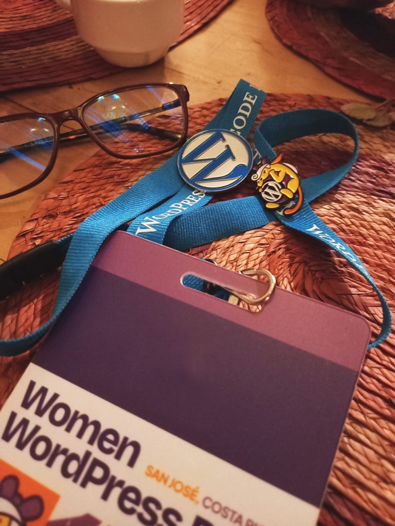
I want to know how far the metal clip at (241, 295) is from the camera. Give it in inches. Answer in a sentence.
Its depth is about 8.4 inches.
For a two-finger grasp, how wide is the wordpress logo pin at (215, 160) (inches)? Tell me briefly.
About 1.3 inches, judging by the image.
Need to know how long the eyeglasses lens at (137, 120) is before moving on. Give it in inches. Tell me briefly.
Probably 1.8 inches.
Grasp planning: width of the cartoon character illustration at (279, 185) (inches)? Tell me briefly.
Close to 1.0 inches.
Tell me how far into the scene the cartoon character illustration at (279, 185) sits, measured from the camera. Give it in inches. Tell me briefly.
Roughly 10.2 inches.
